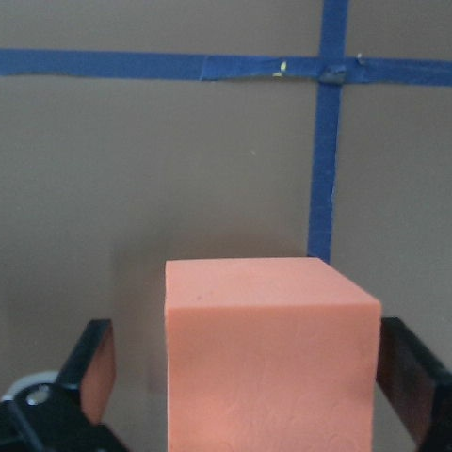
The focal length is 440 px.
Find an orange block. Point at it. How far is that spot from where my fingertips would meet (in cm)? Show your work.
Where the fingertips would meet: at (242, 331), depth ≈ 15.9 cm
Orange block: at (273, 338), depth ≈ 12.0 cm
Forward = object depth - fingertip depth = 12.0 - 15.9 = -3.9 cm
Right of the fingertips ≈ 0.6 cm
Down from the fingertips ≈ -0.8 cm
Distance = sqrt(forward^2 + right^2 + down^2) = sqrt((-3.9)^2 + 0.6^2 + (-0.8)^2) = 4.0 cm
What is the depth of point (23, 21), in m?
0.162
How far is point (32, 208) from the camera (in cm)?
17.3
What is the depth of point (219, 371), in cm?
12.1
